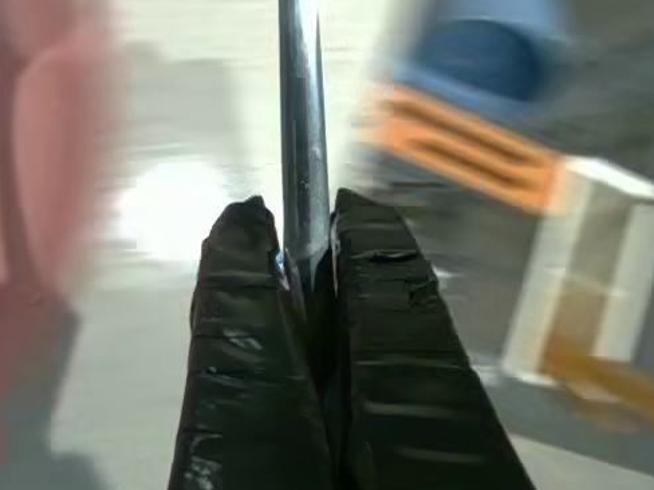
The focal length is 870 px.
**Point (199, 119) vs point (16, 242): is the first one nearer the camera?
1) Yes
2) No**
2)

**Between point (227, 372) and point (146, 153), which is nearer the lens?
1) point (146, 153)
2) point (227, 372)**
2)

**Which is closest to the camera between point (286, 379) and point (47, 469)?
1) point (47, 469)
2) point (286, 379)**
2)

